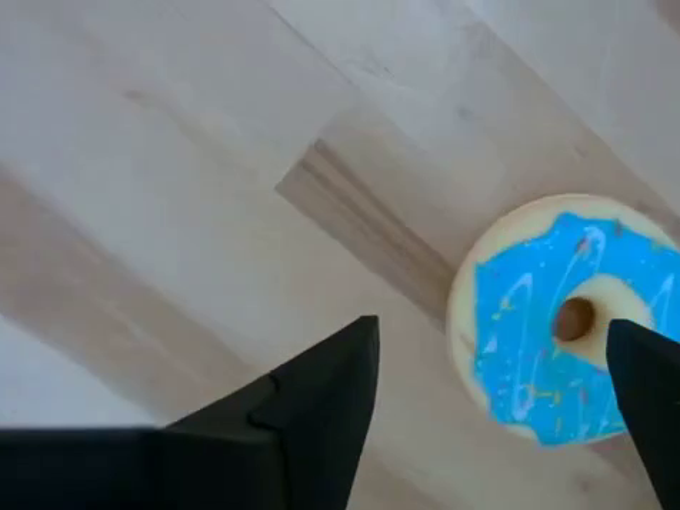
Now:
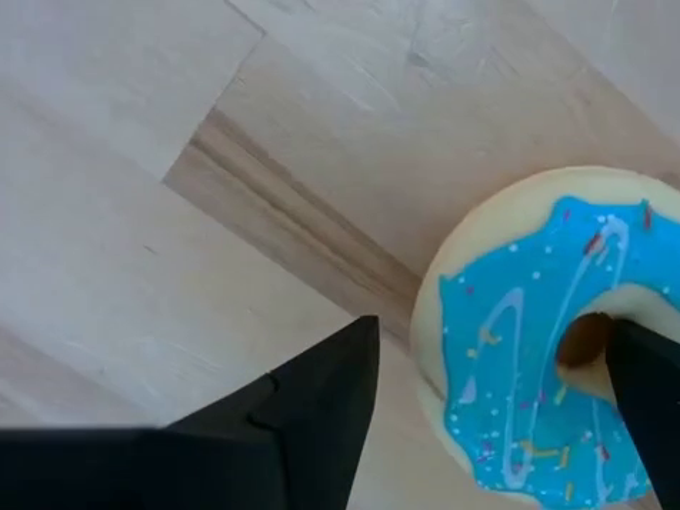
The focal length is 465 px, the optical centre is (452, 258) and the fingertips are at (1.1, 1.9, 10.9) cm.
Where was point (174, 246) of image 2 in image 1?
[278, 236]
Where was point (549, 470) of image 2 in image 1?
[545, 407]
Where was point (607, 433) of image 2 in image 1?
[587, 382]
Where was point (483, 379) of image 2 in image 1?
[502, 336]
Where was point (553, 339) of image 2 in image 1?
[552, 310]
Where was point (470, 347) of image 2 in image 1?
[494, 312]
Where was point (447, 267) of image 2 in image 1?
[481, 257]
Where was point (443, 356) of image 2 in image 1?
[475, 318]
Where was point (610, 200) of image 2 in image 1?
[594, 216]
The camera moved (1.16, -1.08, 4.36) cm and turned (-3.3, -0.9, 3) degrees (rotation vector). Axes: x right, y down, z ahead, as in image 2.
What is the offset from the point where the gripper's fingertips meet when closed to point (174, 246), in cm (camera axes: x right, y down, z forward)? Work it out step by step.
Match in image 1: (278, 236)
Lens distortion: small
With the camera's turn undone = (278, 236) rotated by (3.3, 0.9, -3) degrees = (284, 218)
Shift in x = 284 − 174 = 110 px
Pixels from centre = 284 − 452 = -168 px
Depth = (focal length × move right − pixels from centre × move ahead) / shift = (465 × 1.16 − (-168) × 4.36) / 110 = (539.4 − (-732.48)) / 110 = 1271.88 / 110 = 11.6 cm
Right of the camera = (x − centre x) × depth / focal length = (174 − 452) × 11.6 / 465 = -6.9 cm
Down from the camera = (y − centre y) × depth / focal length = (246 − 258) × 11.6 / 465 = -0.3 cm
From the fingertips = (right, down, depth) − fingertips = (-6.9, -0.3, 11.6) − (1.1, 1.9, 10.9) = (-8.0, -2.2, 0.7) cm
Between the fingers? no
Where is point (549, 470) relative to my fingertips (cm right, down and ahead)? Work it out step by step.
Match in image 1: (545, 407)
Lens distortion: small
With the camera's turn undone = (545, 407) rotated by (3.3, 0.9, -3) degrees = (558, 373)
Shift in y = 373 − 470 = -97 px
Pixels from centre = 373 − 258 = 115 px
Depth = (focal length × move down − pixels from centre × move ahead) / shift = (465 × (-1.08) − 115 × 4.36) / (-97) = (-502.2 − 501.4) / (-97) = -1003.6 / (-97) = 10.3 cm
Right of the camera = (x − centre x) × depth / focal length = (549 − 452) × 10.3 / 465 = 2.1 cm
Down from the camera = (y − centre y) × depth / focal length = (470 − 258) × 10.3 / 465 = 4.7 cm
From the fingertips = (right, down, depth) − fingertips = (2.1, 4.7, 10.3) − (1.1, 1.9, 10.9) = (1.0, 2.8, -0.6) cm
Between the fingers? no
